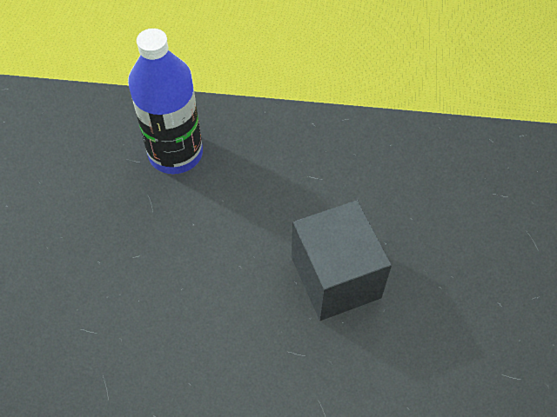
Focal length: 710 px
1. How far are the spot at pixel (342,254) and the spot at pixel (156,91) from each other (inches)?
Around 10.1 in.
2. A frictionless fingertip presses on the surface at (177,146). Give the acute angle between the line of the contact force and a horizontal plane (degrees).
Around 0°.
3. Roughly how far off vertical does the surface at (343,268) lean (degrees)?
Around 90°.
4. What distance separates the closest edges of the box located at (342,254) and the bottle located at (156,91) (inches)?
Around 6.8 in.
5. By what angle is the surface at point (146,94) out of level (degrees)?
Around 61°.
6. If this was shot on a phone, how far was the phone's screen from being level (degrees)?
Around 31°.
